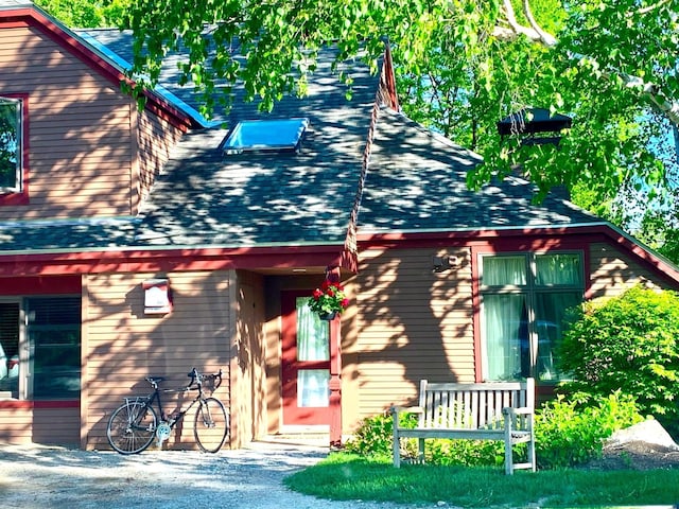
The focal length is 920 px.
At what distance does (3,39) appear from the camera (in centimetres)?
1409

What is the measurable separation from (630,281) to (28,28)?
977cm

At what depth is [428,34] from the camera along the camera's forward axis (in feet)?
34.4

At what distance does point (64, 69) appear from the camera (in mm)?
13898

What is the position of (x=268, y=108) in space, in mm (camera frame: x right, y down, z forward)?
(-878, -1815, 11461)

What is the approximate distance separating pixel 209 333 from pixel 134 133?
3297 mm

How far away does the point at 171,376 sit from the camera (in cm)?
1271

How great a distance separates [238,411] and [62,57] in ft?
19.6

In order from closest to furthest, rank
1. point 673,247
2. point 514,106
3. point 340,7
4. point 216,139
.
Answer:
point 340,7
point 514,106
point 216,139
point 673,247

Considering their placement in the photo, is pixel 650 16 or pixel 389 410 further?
pixel 389 410

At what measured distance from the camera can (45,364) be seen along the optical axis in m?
13.7

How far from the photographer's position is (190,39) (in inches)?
419

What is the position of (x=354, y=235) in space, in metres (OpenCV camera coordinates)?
(0.23, -0.27, 13.51)

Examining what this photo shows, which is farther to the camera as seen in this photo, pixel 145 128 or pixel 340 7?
pixel 145 128

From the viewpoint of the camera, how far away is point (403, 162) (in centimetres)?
1518

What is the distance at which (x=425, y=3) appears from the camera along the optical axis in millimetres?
10141

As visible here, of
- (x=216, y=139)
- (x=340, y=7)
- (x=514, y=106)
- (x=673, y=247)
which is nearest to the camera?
(x=340, y=7)

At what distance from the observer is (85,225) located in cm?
1345

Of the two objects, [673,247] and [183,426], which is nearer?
[183,426]

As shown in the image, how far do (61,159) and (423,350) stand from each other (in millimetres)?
6100

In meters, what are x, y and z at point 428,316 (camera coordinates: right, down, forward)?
(1.31, 0.92, 13.66)

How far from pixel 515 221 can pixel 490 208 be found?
19.3 inches

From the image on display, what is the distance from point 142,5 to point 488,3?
13.4 ft
